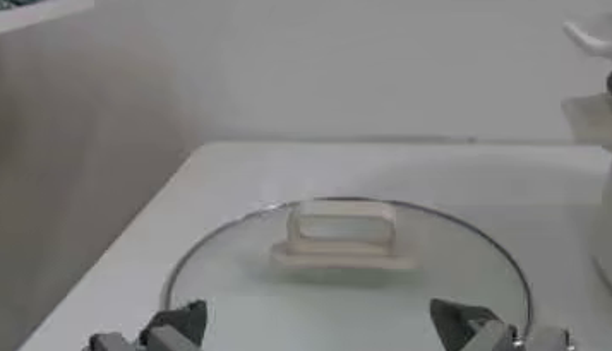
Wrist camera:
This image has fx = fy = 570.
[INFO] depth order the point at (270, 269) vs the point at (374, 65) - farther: The point at (374, 65)
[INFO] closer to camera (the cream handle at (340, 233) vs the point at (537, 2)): The cream handle at (340, 233)
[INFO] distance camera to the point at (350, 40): 27.7 in
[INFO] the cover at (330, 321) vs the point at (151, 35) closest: The cover at (330, 321)
